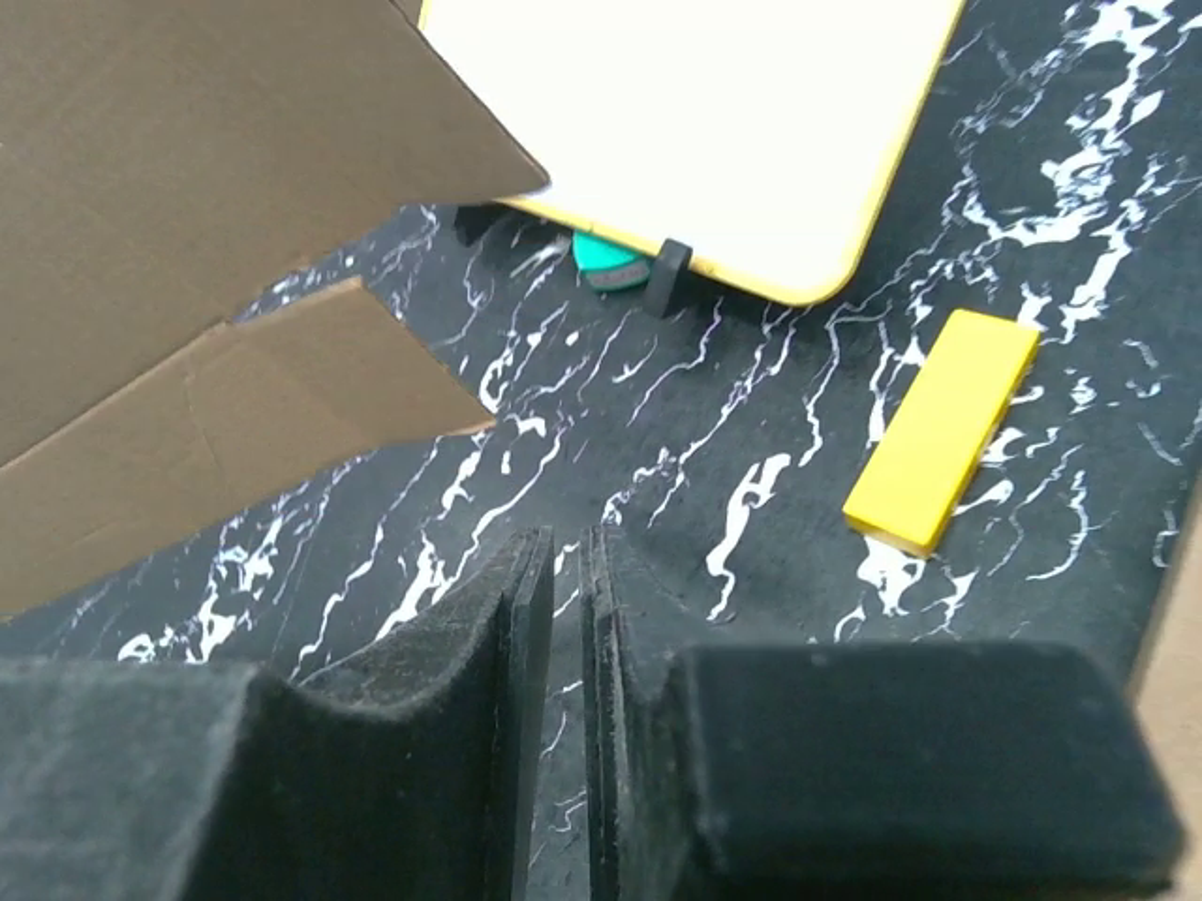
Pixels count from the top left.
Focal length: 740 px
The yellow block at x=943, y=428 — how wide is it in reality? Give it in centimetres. The yellow block at x=943, y=428: about 3.0 centimetres.
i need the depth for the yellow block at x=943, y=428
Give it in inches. Estimated at 9.5 inches.
